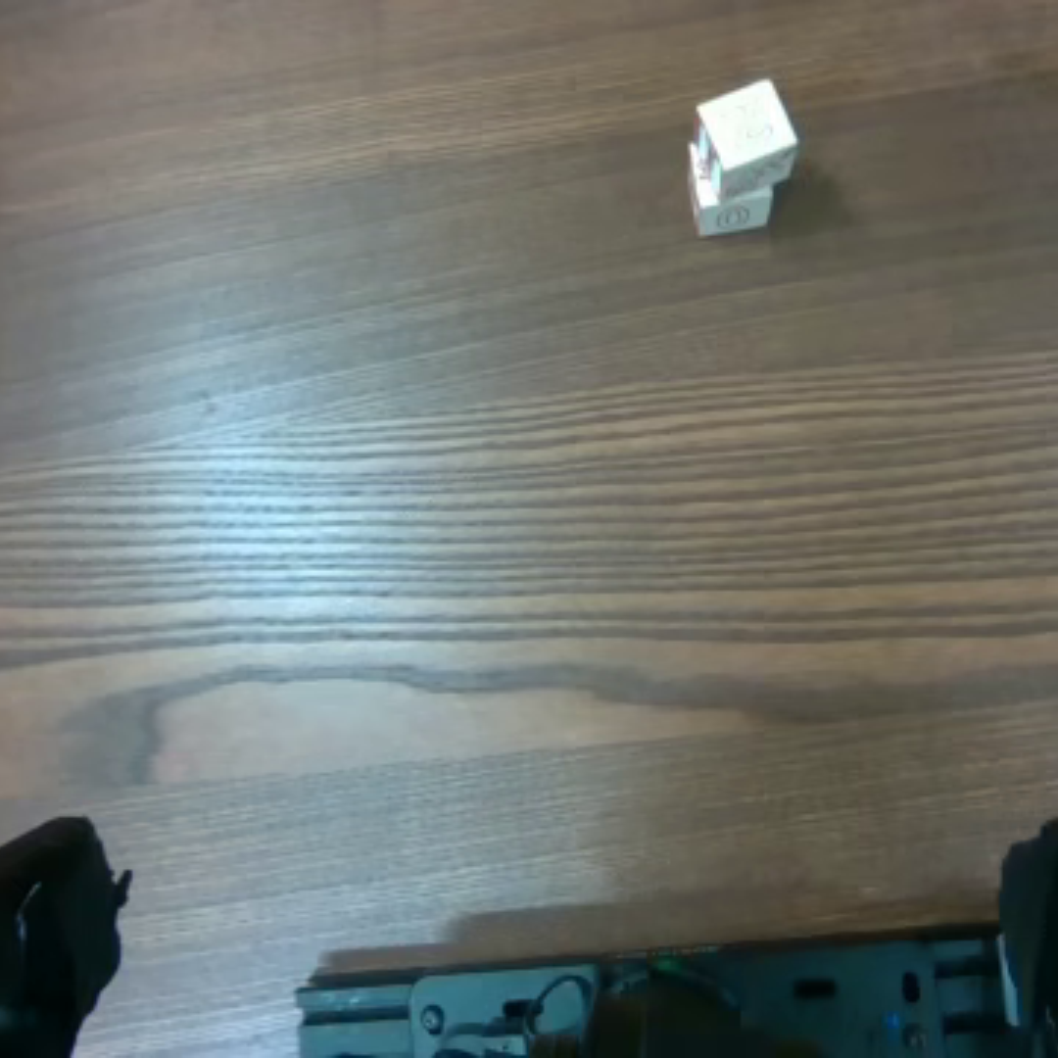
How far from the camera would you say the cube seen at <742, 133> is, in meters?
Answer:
Roughly 0.361 meters.
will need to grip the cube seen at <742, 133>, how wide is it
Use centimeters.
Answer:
Roughly 3.4 centimeters.
